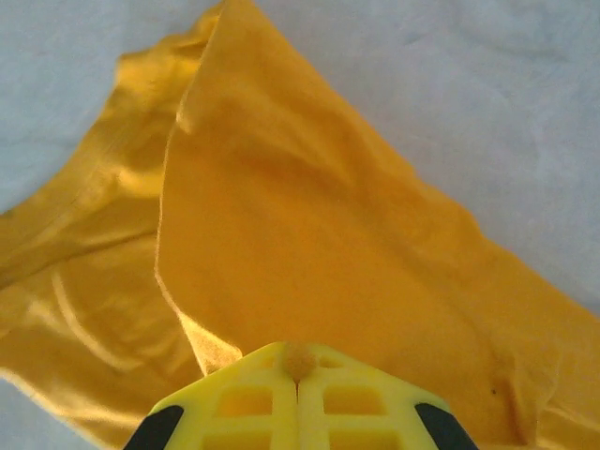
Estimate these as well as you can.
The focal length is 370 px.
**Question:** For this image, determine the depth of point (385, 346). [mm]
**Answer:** Roughly 211 mm from the viewpoint.

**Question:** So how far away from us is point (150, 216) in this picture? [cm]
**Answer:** It's 21.1 cm away.

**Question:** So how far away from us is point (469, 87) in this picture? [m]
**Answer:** About 0.206 m from the camera.

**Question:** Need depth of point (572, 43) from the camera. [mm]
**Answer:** 202 mm or so.

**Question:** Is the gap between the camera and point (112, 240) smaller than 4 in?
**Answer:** No.

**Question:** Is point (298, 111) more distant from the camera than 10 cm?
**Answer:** Yes.

